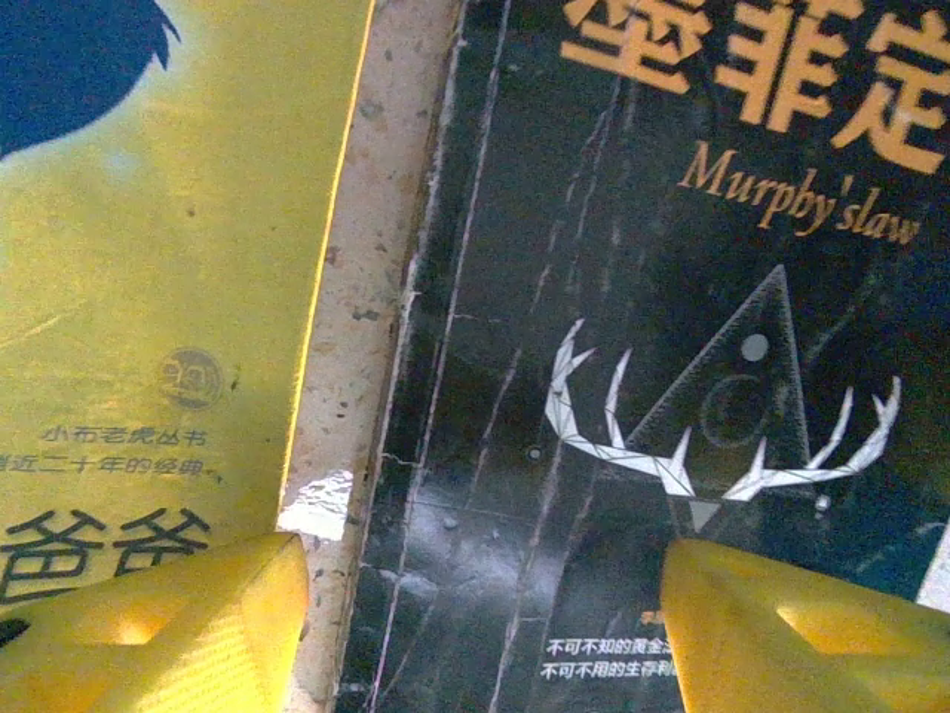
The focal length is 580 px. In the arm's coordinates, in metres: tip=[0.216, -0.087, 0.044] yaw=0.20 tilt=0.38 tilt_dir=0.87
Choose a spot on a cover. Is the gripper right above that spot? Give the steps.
Cover: at (677, 323)
Where the gripper would land: (451, 508)
Offset right in the picture ≈ 0.047 m
Offset up in the picture ≈ 0.034 m
Picture right, in the arm's axes = (cos(yaw), sin(yaw)) = (cos(0.20), sin(0.20)) = (0.980, 0.199)
Picture up, in the arm's axes = (-sin(yaw), cos(yaw)) = (-0.199, 0.980)
Move = offset right * picture right + offset up * picture up = 0.047 * (0.980, 0.199) + 0.034 * (-0.199, 0.980) = (0.039, 0.043) m
Target = tip + move = (0.216, -0.087) + (0.039, 0.043) = (0.255, -0.044) m
Length of the move = sqrt(0.039^2 + 0.043^2) = 0.058 m
Lined up (within 0.02 m)? 0.058 >= 0.02, so no
